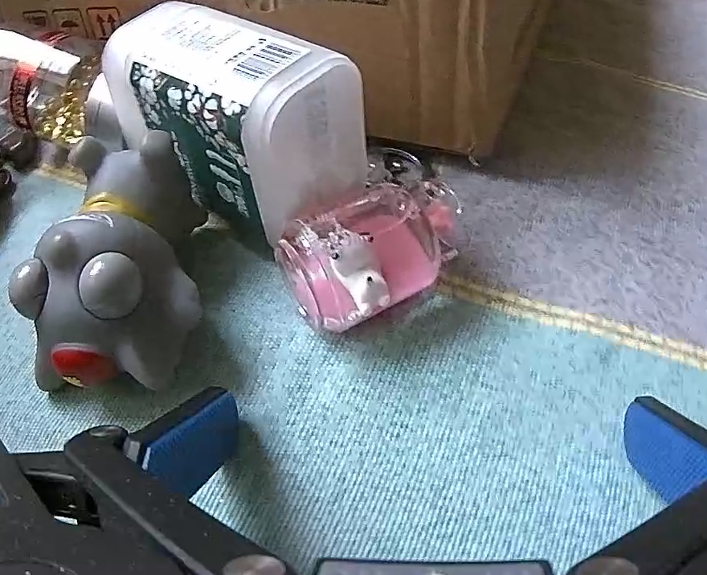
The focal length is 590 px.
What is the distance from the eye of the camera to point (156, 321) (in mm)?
150

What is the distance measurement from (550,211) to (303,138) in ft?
0.30

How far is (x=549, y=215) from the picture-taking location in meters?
0.20

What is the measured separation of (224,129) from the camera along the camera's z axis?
15.3cm

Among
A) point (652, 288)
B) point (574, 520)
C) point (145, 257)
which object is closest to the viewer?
point (574, 520)

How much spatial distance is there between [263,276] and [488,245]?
7.2cm

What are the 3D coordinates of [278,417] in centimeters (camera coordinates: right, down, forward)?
(-2.0, 3.5, 15.7)

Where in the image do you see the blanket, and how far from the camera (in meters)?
[494, 433], 0.149 meters

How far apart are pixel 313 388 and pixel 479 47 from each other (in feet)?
0.37

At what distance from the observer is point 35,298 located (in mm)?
147

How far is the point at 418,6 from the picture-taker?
0.553 ft

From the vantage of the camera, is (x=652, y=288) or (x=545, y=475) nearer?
(x=545, y=475)

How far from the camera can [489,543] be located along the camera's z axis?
130 millimetres

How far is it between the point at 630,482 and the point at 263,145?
0.13 m

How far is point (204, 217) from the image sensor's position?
0.643ft

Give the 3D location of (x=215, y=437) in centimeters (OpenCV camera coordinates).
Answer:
(-3.0, 3.2, 12.3)

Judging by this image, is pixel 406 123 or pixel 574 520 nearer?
pixel 574 520

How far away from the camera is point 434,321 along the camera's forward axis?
0.17m
